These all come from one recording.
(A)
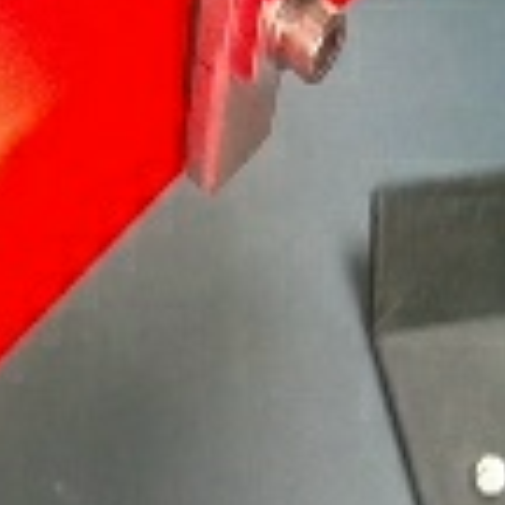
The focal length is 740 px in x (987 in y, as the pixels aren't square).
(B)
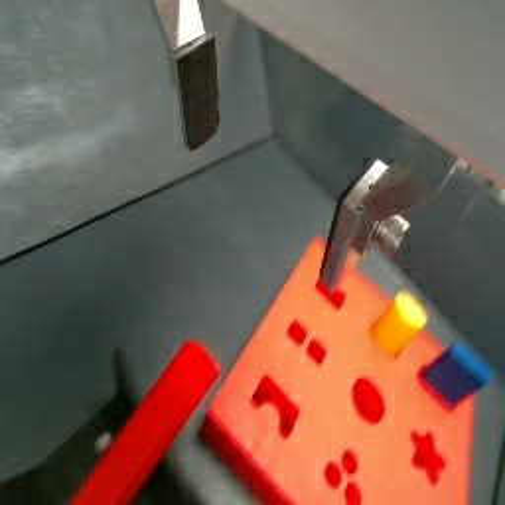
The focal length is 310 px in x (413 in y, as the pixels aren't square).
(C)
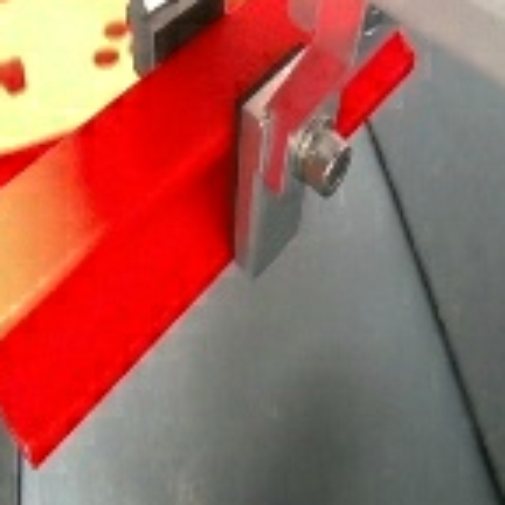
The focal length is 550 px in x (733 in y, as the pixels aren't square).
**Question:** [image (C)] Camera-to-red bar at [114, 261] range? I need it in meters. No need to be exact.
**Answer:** approx. 0.11 m

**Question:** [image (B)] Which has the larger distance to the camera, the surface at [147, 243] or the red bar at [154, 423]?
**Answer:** the surface at [147, 243]

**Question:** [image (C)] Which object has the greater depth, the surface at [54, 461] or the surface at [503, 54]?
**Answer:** the surface at [54, 461]

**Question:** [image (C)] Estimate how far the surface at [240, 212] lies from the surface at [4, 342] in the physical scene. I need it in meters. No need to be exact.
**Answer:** approx. 0.06 m

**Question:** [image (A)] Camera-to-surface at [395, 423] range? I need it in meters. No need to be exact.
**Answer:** approx. 0.27 m

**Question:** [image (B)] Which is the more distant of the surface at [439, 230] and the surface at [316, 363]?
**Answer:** the surface at [439, 230]

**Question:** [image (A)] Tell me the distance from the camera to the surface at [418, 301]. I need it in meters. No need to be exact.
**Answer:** approx. 0.28 m

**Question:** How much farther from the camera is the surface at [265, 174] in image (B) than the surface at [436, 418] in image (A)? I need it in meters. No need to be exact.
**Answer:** 0.27 m

